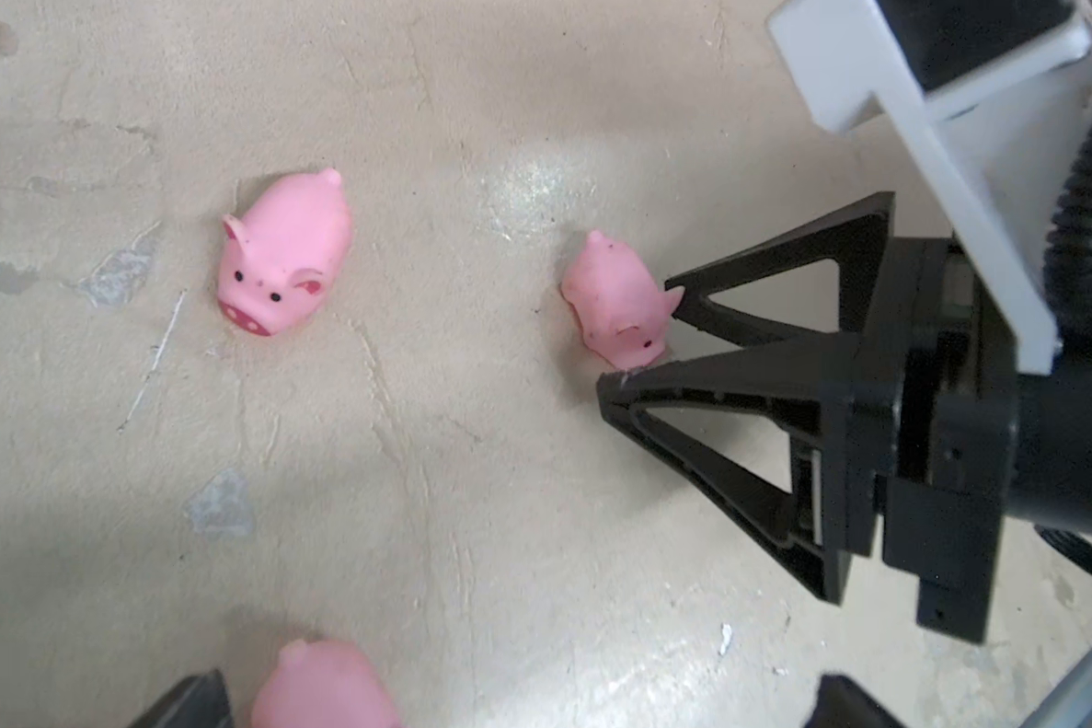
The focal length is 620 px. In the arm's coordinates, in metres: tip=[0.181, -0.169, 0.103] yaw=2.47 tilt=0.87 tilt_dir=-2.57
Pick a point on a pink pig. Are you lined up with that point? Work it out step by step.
Pink pig: at (288, 243)
Going straight down, the gripper lands at: (395, 597)
Gap right in the image ≈ -0.040 m
Gap up in the image ≈ 0.089 m
Image right, in the arm's axes = (cos(yaw), sin(yaw)) = (cos(2.47), sin(2.47)) = (-0.783, 0.622)
Image up, in the arm's axes = (-sin(yaw), cos(yaw)) = (-0.622, -0.783)
Move = gap right · image right + gap up · image up = -0.040 · (-0.783, 0.622) + 0.089 · (-0.622, -0.783) = (-0.024, -0.095) m
New position = tip + move = (0.181, -0.169) + (-0.024, -0.095) = (0.157, -0.264) m
Distance to move = √((-0.024)² + (-0.095)²) = 0.098 m
Lined up (within 0.02 m)? 0.098 ≥ 0.02, so no
